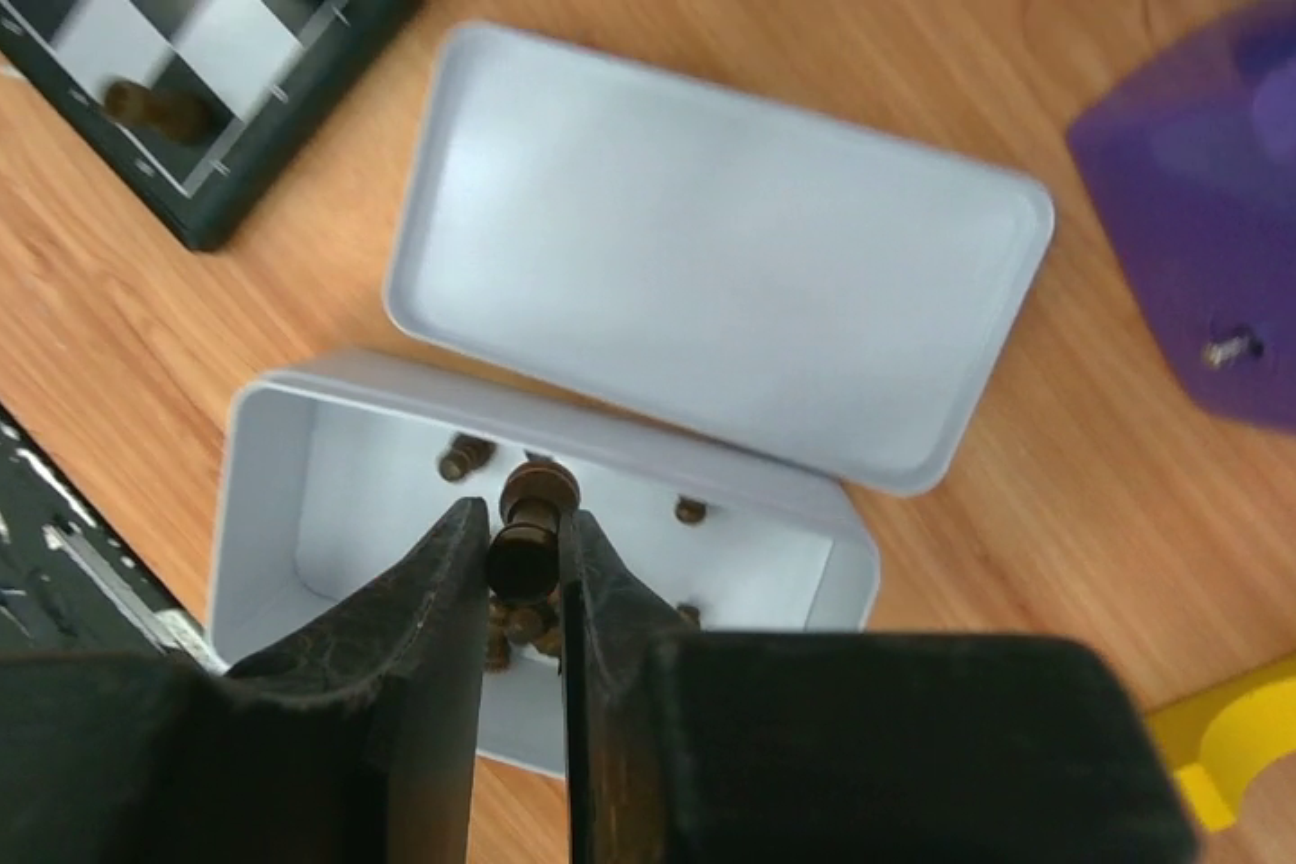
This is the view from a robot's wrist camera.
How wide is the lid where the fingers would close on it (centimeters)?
About 10.4 cm.

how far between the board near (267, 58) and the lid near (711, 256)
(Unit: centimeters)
15.4 cm or so.

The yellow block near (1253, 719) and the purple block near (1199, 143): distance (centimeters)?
Best guess: 18.4 cm.

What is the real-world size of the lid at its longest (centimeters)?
That's around 19.3 cm.

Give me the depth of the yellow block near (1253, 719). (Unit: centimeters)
The yellow block near (1253, 719) sits about 24.2 cm away.

